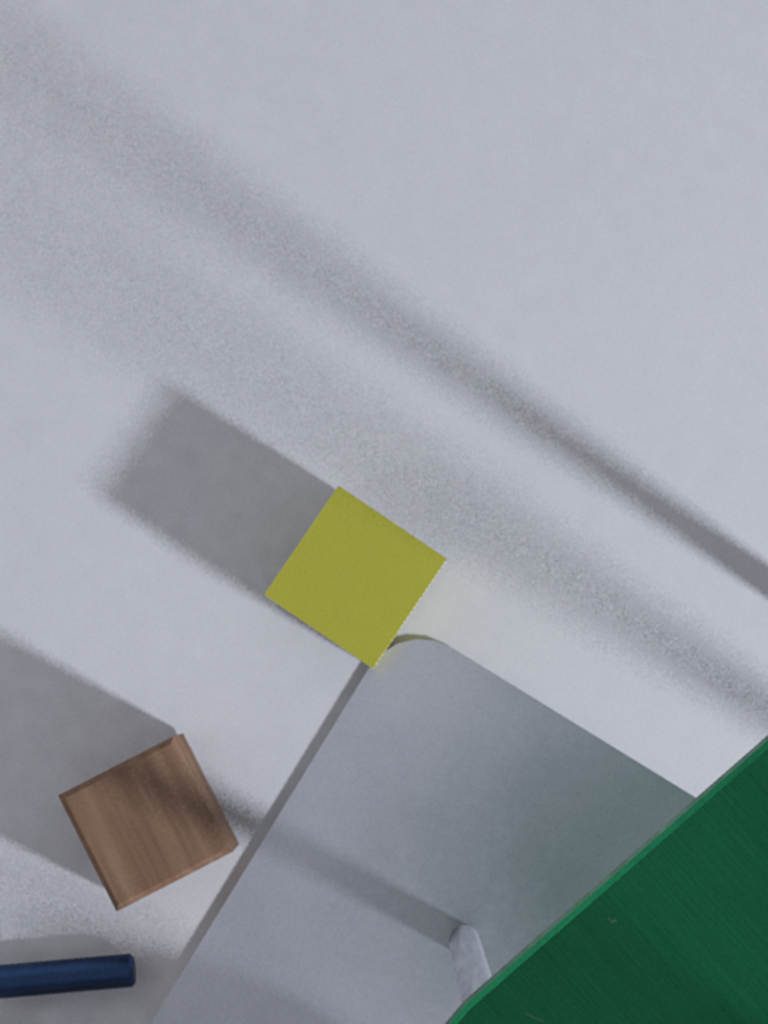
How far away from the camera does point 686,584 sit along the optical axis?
679mm

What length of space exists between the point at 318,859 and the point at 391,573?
0.261ft

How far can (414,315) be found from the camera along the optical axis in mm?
683

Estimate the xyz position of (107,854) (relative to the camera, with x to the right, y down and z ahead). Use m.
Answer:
(-0.068, 0.085, 0.643)

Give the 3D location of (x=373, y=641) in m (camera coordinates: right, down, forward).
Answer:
(-0.003, 0.032, 0.652)

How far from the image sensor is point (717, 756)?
26.61 inches

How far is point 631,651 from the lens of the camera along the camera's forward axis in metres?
0.678

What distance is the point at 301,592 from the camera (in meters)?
0.653

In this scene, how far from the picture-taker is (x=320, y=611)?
0.652 metres

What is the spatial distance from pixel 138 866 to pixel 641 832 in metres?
0.131

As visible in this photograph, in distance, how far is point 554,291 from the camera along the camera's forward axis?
0.683 meters

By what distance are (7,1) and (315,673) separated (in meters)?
0.195

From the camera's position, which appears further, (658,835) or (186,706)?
(186,706)

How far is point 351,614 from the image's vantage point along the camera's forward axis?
25.68 inches

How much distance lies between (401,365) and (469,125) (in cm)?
6.6

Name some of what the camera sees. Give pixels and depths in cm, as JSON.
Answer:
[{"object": "cube", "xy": [149, 821], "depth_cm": 64.3}]

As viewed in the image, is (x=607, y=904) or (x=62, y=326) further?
(x=62, y=326)
